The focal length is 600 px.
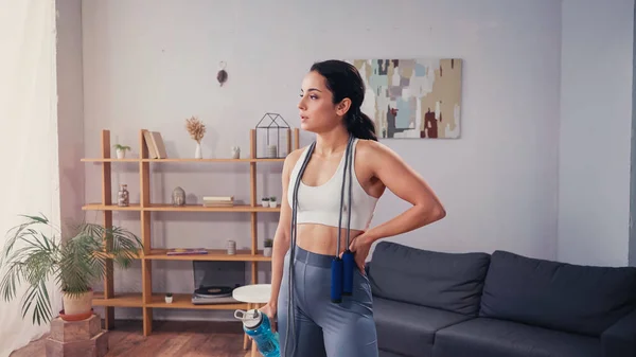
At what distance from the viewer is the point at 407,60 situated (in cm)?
411

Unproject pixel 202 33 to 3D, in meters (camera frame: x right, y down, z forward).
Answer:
(-0.82, -1.04, 4.31)

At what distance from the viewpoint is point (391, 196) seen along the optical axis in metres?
4.21

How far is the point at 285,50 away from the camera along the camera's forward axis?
424 centimetres

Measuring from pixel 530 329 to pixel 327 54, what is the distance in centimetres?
224

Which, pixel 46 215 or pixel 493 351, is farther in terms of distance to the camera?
pixel 46 215

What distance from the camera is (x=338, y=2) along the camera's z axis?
4188 mm

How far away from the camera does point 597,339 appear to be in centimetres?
296

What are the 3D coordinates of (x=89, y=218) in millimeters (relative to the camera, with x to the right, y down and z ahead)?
(-1708, 301, 4500)

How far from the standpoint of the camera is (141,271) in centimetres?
442

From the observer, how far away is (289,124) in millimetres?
4262

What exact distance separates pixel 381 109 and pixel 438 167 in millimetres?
563

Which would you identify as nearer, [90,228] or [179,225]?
[90,228]

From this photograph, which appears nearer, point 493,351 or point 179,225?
point 493,351

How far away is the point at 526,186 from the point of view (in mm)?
4043

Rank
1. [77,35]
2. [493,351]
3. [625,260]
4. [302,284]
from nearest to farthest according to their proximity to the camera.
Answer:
[302,284]
[493,351]
[625,260]
[77,35]

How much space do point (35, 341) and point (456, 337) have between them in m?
2.66

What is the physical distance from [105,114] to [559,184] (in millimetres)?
3224

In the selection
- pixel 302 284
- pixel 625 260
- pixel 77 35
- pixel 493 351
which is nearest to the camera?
pixel 302 284

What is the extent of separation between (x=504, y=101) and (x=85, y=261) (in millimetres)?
2828

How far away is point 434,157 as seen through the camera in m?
4.14

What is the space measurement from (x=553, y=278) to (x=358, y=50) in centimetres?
198

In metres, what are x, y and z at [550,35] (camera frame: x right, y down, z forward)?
(1.53, -0.94, 3.97)
